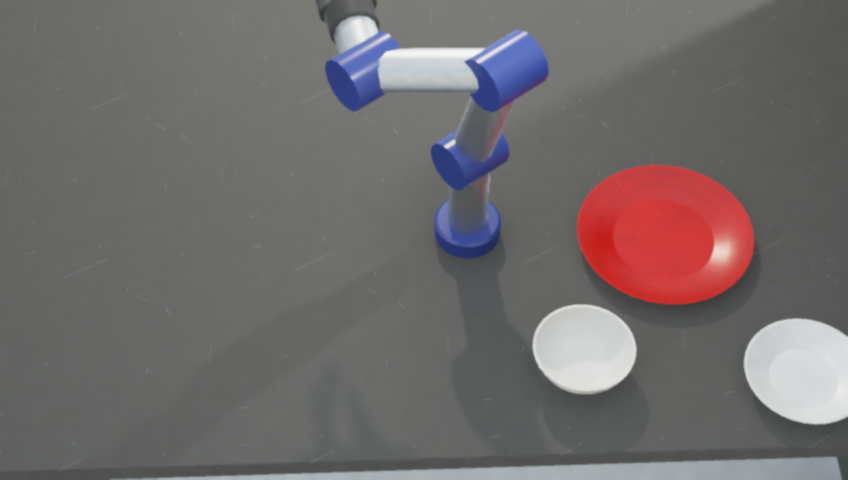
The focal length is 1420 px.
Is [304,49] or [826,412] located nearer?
[826,412]

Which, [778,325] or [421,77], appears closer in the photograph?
[421,77]

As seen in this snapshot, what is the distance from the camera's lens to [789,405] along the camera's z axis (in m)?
1.882

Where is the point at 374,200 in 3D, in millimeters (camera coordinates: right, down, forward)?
(-73, -58, 2106)

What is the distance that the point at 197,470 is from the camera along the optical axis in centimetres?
184.6

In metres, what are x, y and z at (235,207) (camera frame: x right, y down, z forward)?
(-0.278, -0.048, 2.099)

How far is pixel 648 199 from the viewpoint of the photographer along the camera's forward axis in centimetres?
209.9

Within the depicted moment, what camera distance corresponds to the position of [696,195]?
82.50 inches

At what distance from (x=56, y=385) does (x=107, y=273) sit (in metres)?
0.191

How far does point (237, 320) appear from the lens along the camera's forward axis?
1.976 metres

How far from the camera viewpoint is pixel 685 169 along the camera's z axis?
83.21 inches

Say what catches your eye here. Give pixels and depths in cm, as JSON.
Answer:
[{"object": "bowl", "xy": [584, 349], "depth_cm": 194.0}]

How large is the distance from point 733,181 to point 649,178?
12.9 centimetres

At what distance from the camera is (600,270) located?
200.3cm

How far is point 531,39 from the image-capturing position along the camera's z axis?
5.638 feet

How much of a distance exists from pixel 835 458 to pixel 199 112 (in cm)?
133.3

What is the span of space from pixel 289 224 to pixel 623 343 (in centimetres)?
51.9
